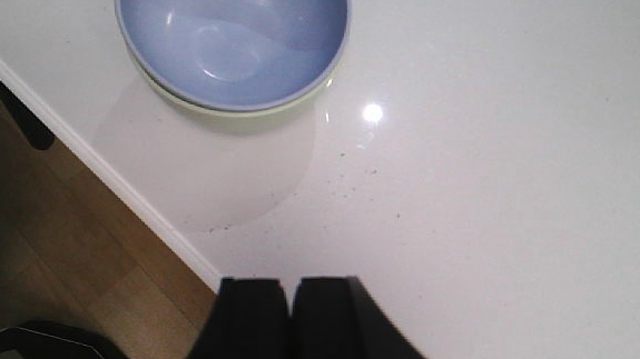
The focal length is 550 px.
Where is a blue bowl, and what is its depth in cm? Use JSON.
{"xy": [233, 11], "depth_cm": 37.2}
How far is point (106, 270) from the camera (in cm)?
113.4
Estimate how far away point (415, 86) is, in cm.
38.7
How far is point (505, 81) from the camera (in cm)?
39.3
